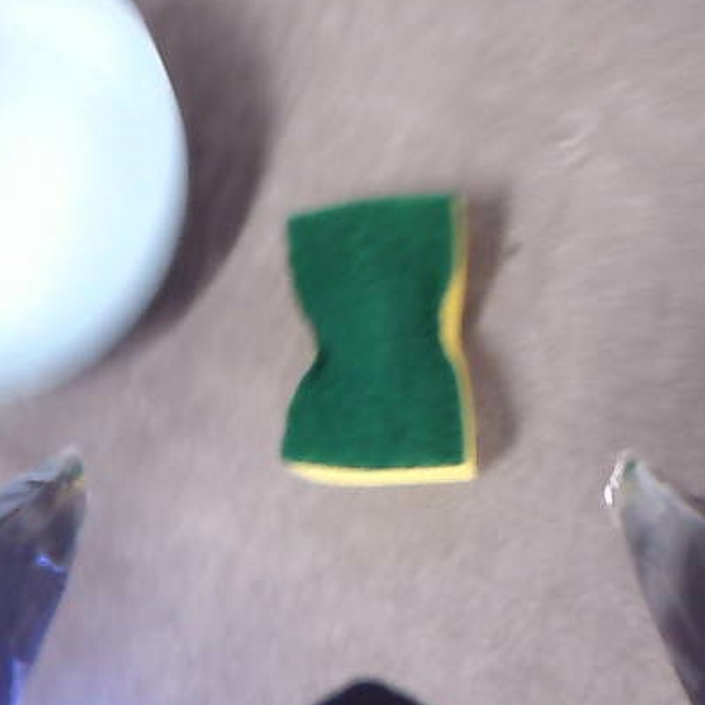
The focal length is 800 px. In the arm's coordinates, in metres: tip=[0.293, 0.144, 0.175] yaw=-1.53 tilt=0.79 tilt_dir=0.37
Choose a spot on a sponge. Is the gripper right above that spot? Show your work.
Sponge: pixel (381, 340)
Spot straight below the gripper: (499, 559)
Gap right in the image ≈ -0.032 m
Gap up in the image ≈ 0.071 m
Image right, in the arm's axes = (cos(yaw), sin(yaw)) = (cos(-1.53), sin(-1.53)) = (0.041, -0.999)
Image up, in the arm's axes = (-sin(yaw), cos(yaw)) = (0.999, 0.041)
Move = gap right * image right + gap up * image up = -0.032 * (0.041, -0.999) + 0.071 * (0.999, 0.041) = (0.070, 0.035) m
New position = tip + move = (0.293, 0.144) + (0.070, 0.035) = (0.363, 0.179) m
Length of the move = sqrt(0.070^2 + 0.035^2) = 0.078 m
Lined up (within 0.02 m)? 0.078 >= 0.02, so no
